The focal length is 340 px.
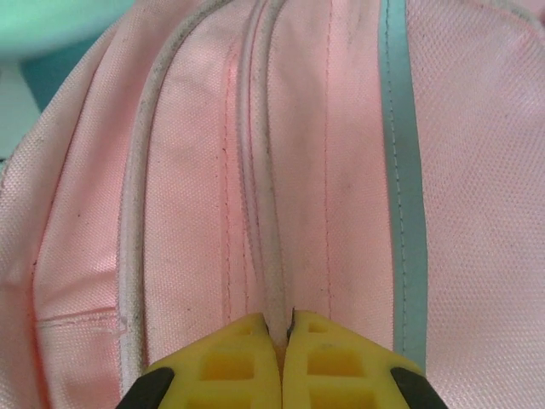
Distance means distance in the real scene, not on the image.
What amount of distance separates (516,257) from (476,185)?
2.3 cm

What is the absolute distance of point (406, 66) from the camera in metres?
0.104

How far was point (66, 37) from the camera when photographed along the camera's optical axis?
0.837ft

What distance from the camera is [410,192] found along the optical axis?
0.098 metres

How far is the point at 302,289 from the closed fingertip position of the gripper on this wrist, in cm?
1.4

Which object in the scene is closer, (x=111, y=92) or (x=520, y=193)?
(x=520, y=193)

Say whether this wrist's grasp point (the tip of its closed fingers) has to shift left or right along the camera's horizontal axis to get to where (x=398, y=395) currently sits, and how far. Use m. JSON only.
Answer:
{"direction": "right", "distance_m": 0.018}

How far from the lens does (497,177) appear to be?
0.328 ft

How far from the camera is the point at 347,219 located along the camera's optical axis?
10.2 centimetres

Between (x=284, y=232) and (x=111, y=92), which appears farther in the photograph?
(x=111, y=92)

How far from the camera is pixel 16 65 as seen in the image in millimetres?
258

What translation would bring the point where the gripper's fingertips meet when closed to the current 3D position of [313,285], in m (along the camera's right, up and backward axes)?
(0.010, 0.012, -0.006)

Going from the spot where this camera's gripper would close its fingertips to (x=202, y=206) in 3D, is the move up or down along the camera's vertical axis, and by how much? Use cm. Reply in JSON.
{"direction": "up", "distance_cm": 3.5}

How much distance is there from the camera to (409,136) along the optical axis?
100 mm

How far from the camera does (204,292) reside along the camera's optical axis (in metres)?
0.102

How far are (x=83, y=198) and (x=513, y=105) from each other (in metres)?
0.149

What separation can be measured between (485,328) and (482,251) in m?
0.021

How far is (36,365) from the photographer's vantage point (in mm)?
115

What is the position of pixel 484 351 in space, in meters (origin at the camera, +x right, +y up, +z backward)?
(0.058, -0.040, -0.092)

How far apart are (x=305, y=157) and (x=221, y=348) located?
0.196ft

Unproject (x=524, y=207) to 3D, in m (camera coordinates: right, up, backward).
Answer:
(0.074, 0.000, -0.098)

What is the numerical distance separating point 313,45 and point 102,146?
83 mm

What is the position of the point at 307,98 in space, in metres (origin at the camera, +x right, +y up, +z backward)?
(0.011, 0.035, -0.106)

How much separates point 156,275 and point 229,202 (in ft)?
0.104
